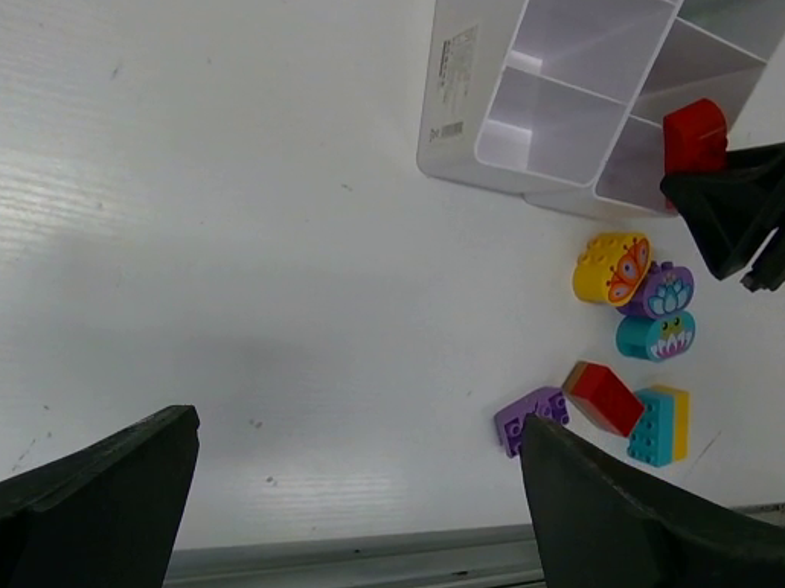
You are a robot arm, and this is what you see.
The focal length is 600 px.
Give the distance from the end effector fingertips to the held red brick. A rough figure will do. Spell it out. Three hundred thirty-three millimetres.
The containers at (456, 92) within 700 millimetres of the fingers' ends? Yes.
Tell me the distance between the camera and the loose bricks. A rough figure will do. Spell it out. Four hundred seventy-nine millimetres.
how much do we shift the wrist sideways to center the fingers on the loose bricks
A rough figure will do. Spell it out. Right: one hundred eighty-five millimetres.
